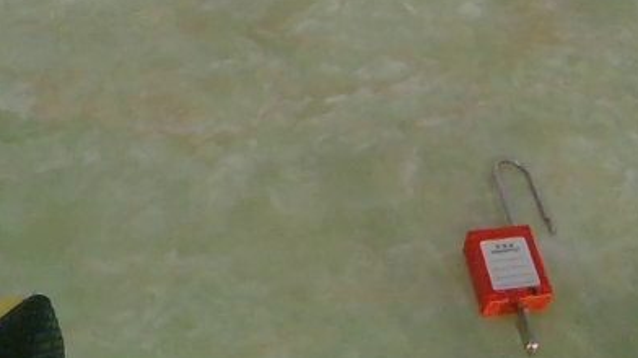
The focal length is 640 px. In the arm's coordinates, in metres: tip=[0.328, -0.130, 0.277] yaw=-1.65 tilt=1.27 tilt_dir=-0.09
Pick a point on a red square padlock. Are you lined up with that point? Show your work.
Red square padlock: at (508, 270)
Going straight down, the gripper lands: below the image
Error right in the image ≈ 0.091 m
Error up in the image ≈ 0.133 m
Image right, in the arm's axes = (cos(yaw), sin(yaw)) = (cos(-1.65), sin(-1.65)) = (-0.079, -0.997)
Image up, in the arm's axes = (-sin(yaw), cos(yaw)) = (0.997, -0.079)
Move = error right × image right + error up × image up = 0.091 × (-0.079, -0.997) + 0.133 × (0.997, -0.079) = (0.125, -0.101) m
Target = tip + move = (0.328, -0.130) + (0.125, -0.101) = (0.453, -0.231) m
Distance to move = √(0.125² + (-0.101)²) = 0.161 m
Lined up (within 0.02 m)? 0.161 ≥ 0.02, so no
